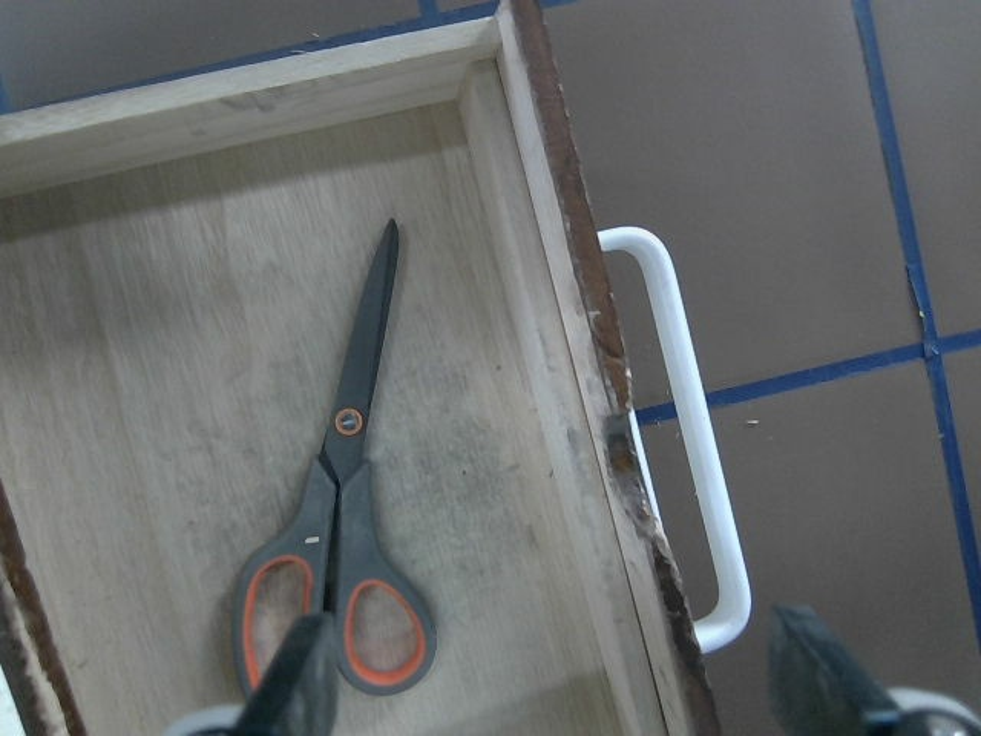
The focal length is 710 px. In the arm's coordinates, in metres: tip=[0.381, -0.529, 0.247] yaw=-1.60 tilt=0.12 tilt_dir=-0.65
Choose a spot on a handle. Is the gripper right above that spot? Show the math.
Handle: at (721, 627)
Spot straight below the gripper: (502, 510)
Offset right in the image ≈ 0.081 m
Offset up in the image ≈ -0.043 m
Image right, in the arm's axes = (cos(yaw), sin(yaw)) = (cos(-1.60), sin(-1.60)) = (-0.029, -1.000)
Image up, in the arm's axes = (-sin(yaw), cos(yaw)) = (1.000, -0.029)
Move = offset right × image right + offset up × image up = 0.081 × (-0.029, -1.000) + (-0.043) × (1.000, -0.029) = (-0.045, -0.080) m
New position = tip + move = (0.381, -0.529) + (-0.045, -0.080) = (0.336, -0.609) m
Distance to move = √((-0.045)² + (-0.080)²) = 0.092 m
Lined up (within 0.02 m)? 0.092 ≥ 0.02, so no
